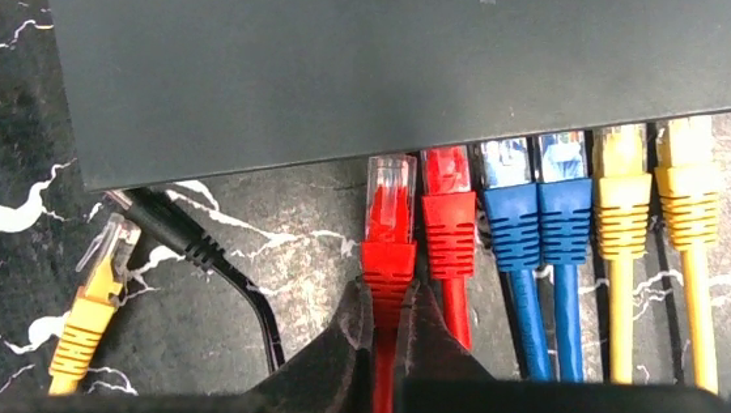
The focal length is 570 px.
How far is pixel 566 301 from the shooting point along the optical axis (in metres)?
0.144

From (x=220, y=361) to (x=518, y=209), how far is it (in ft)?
0.311

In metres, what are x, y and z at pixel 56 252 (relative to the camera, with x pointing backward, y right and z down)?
(-0.168, -0.086, 0.013)

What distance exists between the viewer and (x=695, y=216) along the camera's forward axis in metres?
0.136

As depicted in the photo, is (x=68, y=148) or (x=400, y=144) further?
(x=68, y=148)

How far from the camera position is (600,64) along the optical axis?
0.410 ft

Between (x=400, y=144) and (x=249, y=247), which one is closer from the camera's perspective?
(x=400, y=144)

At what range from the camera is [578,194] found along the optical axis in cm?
13.7

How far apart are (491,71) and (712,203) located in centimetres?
6.7

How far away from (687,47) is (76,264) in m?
0.168

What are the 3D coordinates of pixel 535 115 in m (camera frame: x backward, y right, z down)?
(-0.127, 0.039, -0.021)

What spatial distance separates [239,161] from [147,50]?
1.25 inches

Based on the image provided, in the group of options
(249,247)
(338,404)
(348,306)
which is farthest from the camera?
(249,247)

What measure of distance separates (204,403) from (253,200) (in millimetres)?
129

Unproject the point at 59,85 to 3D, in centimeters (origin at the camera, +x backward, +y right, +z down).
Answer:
(-16.3, -8.2, -3.3)

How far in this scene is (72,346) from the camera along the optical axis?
16.3 centimetres

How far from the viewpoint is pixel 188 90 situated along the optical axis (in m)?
0.134

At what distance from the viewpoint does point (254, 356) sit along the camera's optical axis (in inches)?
6.50

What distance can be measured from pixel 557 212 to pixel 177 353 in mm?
114

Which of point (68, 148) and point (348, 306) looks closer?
point (348, 306)

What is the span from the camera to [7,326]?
17.1 centimetres

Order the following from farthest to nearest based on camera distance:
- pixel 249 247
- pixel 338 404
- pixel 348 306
pixel 249 247, pixel 348 306, pixel 338 404

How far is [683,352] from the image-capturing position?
0.153m
